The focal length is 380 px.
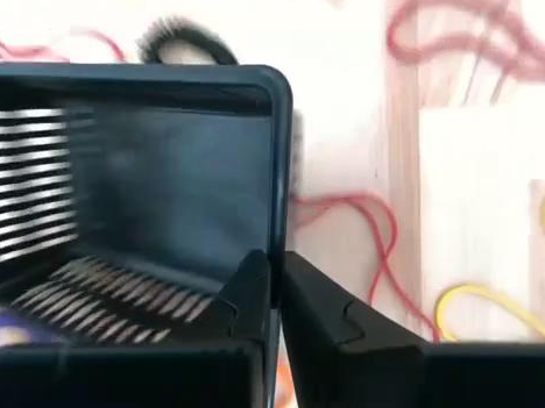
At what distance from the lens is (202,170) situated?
179mm

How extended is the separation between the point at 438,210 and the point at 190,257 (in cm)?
12.1

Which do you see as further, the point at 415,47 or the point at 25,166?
the point at 415,47

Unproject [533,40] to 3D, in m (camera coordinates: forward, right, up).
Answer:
(0.184, 0.120, 0.076)

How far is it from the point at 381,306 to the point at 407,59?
0.12 metres

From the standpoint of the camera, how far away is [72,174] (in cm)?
18.1

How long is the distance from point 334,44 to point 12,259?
0.613 feet

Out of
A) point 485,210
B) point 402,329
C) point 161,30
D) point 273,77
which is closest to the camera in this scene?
point 402,329

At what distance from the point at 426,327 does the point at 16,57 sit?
275mm

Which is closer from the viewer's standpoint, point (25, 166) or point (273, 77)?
point (273, 77)

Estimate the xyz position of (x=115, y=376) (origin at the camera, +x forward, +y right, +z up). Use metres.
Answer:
(0.034, -0.015, -0.016)

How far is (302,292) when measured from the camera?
0.256 feet

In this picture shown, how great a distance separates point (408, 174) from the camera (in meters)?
0.19

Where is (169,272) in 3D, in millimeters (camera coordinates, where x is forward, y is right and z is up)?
(183, -51, -34)

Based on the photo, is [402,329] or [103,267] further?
[103,267]

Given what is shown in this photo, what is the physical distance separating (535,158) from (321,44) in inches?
4.47

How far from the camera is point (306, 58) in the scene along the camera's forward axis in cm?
19.6

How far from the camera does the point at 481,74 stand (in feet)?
0.61

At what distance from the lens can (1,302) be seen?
0.15 m

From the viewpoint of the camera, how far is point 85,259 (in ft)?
0.61

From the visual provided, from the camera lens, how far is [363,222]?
0.620 feet

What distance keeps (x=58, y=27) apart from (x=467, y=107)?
9.06 inches

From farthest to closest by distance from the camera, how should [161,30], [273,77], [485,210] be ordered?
[161,30], [485,210], [273,77]
